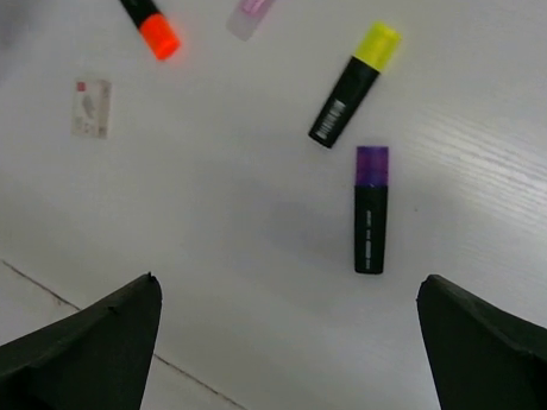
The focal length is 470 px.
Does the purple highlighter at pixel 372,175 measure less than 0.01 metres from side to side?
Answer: nope
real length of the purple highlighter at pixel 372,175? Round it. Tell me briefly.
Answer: It comes to about 0.10 metres.
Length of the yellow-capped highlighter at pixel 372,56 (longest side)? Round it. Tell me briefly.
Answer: Around 0.10 metres, longest side.
